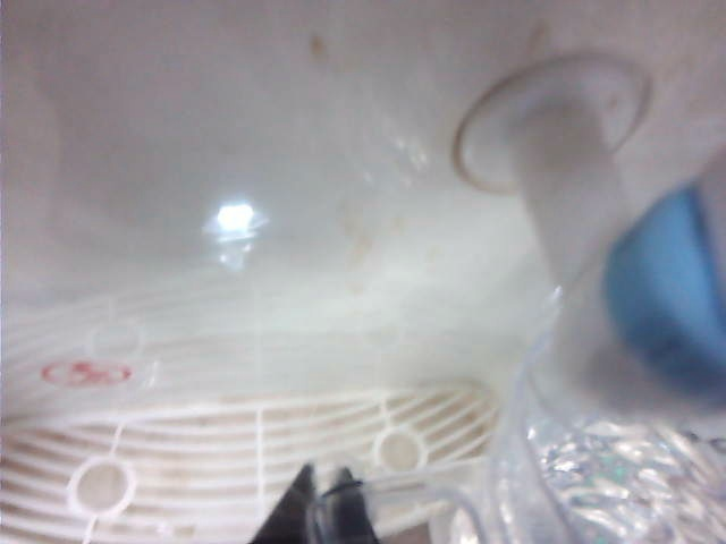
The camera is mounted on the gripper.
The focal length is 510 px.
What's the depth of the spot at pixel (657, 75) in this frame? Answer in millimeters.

Around 85 millimeters.

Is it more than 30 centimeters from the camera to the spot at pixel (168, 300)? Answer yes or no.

no

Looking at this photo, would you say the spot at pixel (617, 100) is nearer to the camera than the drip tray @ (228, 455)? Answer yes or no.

yes

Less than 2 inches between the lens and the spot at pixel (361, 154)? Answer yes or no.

no

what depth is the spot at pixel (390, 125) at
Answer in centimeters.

8.6 centimeters, roughly.

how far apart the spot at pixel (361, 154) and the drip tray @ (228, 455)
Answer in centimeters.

17.2 centimeters

